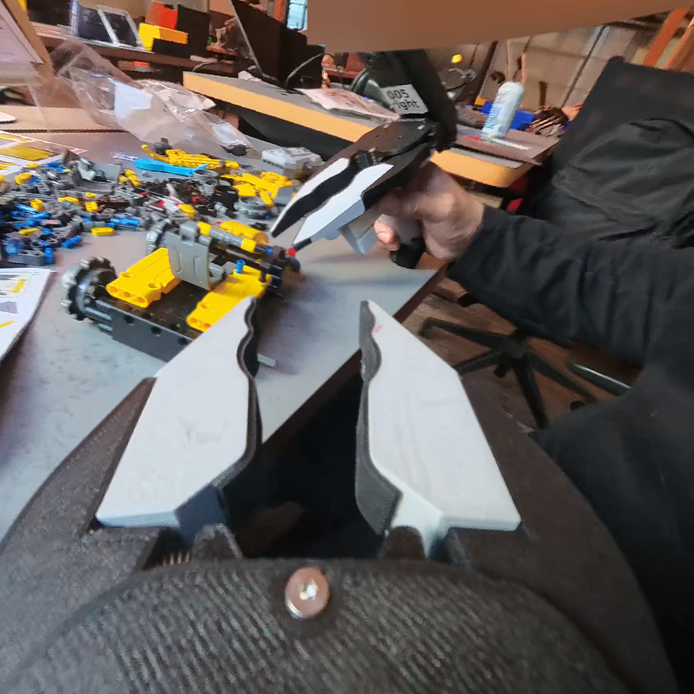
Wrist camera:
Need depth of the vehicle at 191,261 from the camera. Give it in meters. 0.191 meters
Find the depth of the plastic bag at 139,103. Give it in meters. 0.451 meters
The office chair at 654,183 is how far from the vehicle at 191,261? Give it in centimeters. 108.0 centimeters
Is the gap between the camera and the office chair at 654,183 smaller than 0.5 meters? nope
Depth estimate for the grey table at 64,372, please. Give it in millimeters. 178 millimeters
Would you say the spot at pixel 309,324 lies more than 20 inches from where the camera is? nope
